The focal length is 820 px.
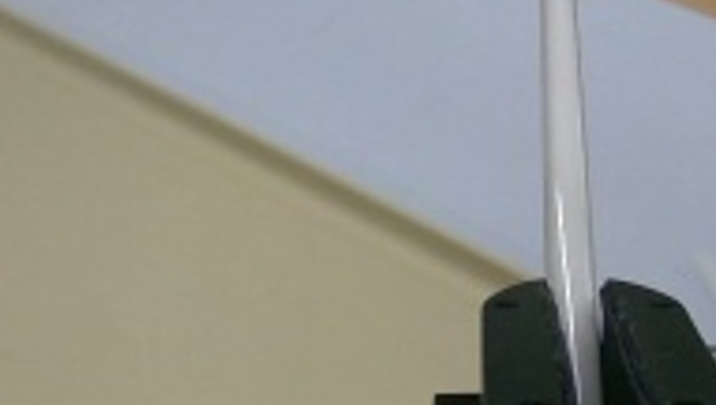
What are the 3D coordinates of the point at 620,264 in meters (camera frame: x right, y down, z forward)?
(0.100, 0.023, 0.301)

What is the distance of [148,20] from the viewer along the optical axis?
437 millimetres

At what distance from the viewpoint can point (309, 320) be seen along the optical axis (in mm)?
289

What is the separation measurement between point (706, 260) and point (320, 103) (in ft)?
0.60

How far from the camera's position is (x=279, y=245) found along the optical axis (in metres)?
0.32

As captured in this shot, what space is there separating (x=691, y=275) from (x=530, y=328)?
0.23 metres

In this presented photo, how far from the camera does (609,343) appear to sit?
0.293 ft

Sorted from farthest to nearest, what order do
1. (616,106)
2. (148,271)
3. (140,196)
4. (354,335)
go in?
(616,106) → (140,196) → (148,271) → (354,335)

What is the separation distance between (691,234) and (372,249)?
0.13 metres

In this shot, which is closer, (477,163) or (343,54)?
(477,163)

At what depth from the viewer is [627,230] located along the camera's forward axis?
31.3 centimetres

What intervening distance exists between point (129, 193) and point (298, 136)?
0.07m

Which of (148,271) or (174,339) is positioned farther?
(148,271)

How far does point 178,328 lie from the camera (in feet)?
0.96

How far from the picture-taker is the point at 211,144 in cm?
36.0

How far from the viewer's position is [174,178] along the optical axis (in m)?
0.35

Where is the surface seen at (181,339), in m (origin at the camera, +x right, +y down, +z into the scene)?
(-0.058, 0.047, 0.288)
